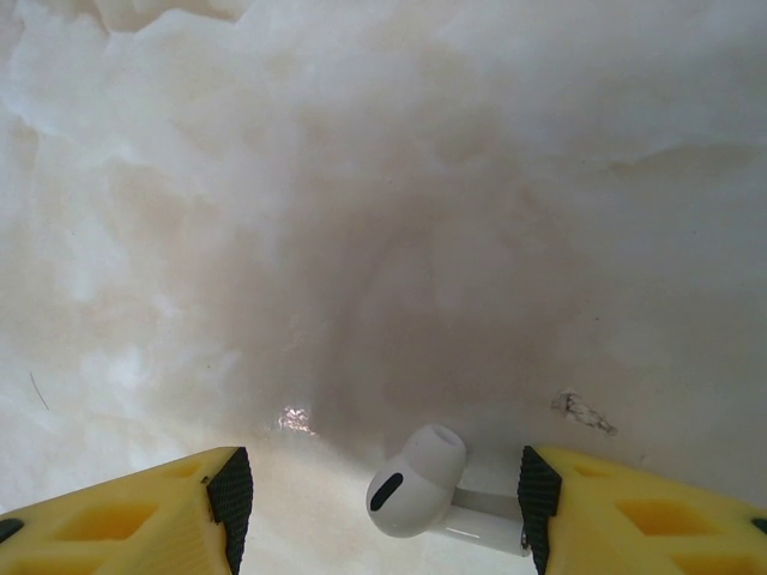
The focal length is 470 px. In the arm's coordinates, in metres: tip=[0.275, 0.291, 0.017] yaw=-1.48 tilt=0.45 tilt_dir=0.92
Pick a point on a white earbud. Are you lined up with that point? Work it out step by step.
White earbud: at (411, 490)
Going straight down, the gripper lands at: (392, 461)
Offset right in the image ≈ 0.005 m
Offset up in the image ≈ -0.004 m
Image right, in the arm's axes = (cos(yaw), sin(yaw)) = (cos(-1.48), sin(-1.48)) = (0.091, -0.996)
Image up, in the arm's axes = (-sin(yaw), cos(yaw)) = (0.996, 0.091)
Move = offset right * image right + offset up * image up = 0.005 * (0.091, -0.996) + (-0.004) * (0.996, 0.091) = (-0.004, -0.005) m
Goal = tip + move = (0.275, 0.291) + (-0.004, -0.005) = (0.271, 0.286) m
Distance to move = sqrt((-0.004)^2 + (-0.005)^2) = 0.006 m
Lined up (within 0.02 m)? 0.006 < 0.02, so yes
